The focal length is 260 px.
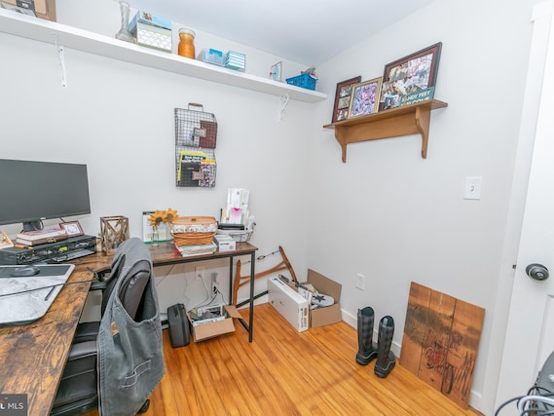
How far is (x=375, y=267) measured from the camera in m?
2.08

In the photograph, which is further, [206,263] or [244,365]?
[206,263]

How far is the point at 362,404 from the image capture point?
1512 mm

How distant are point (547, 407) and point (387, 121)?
1.79 metres

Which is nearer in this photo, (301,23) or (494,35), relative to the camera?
(494,35)

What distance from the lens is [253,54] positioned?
2297mm

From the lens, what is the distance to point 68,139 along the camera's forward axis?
5.55 ft

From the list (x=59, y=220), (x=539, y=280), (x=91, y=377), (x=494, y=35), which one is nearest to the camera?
(x=91, y=377)

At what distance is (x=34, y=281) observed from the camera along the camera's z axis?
3.51ft

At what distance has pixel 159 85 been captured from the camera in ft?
6.35

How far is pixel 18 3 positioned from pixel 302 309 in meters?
2.64

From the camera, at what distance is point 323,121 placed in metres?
2.54

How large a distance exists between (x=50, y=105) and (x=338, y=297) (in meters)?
2.66

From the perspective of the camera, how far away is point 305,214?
2789mm

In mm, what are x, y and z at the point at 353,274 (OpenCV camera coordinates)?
(677, 585, 2269)

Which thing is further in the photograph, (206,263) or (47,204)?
(206,263)

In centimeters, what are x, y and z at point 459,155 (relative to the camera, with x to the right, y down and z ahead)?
(110, -32, 157)

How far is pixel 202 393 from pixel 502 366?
1652 mm

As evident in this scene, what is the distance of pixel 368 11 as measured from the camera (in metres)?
1.77

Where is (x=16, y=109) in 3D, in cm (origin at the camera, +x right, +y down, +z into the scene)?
(-160, -60, 153)

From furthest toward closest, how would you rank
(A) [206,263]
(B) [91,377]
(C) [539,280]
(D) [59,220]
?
1. (A) [206,263]
2. (D) [59,220]
3. (C) [539,280]
4. (B) [91,377]

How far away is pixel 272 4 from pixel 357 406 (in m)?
2.57

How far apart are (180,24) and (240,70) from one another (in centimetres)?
58
